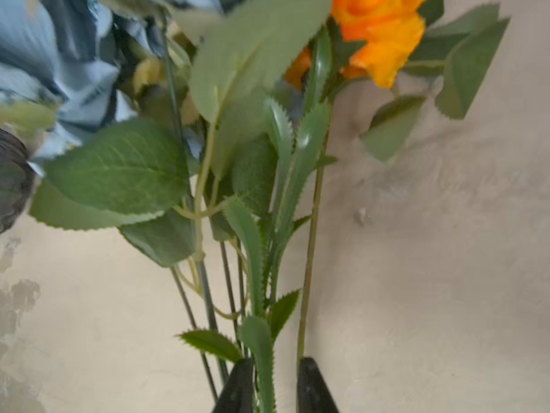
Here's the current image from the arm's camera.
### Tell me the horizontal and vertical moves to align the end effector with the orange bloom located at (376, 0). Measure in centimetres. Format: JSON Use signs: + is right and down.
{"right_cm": 3.9, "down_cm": -10.3}

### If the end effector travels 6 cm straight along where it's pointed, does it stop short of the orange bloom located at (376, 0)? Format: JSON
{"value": true}

